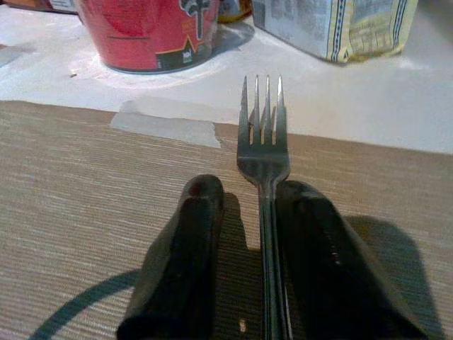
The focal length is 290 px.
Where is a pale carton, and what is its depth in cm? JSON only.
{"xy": [332, 25], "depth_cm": 21.2}
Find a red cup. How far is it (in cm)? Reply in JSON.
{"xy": [152, 32], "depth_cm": 20.2}
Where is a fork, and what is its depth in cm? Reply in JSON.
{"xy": [264, 152], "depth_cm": 14.4}
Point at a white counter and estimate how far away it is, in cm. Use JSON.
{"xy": [369, 99], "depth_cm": 18.7}
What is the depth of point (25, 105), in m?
0.187
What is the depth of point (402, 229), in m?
0.108
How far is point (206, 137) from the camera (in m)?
0.156
